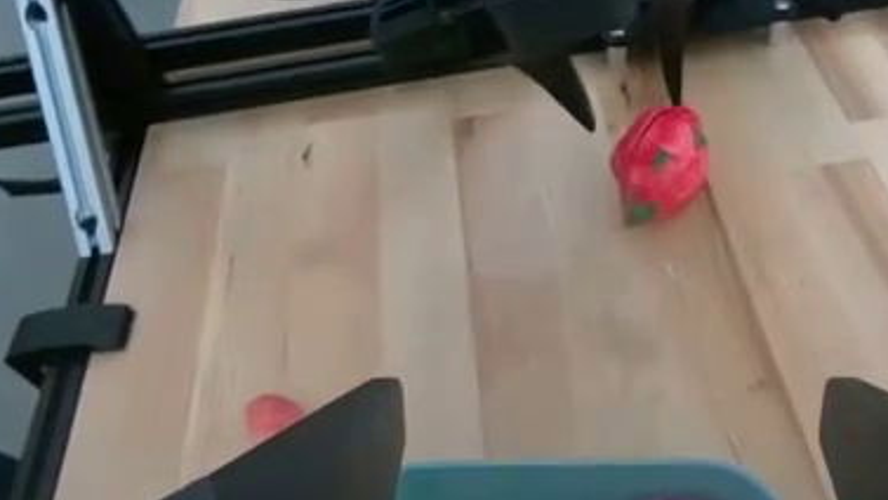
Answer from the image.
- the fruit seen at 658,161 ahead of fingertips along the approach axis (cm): 28.4
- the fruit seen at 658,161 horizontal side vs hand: right
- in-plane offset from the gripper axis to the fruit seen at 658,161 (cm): right: 4.1; down: 2.8
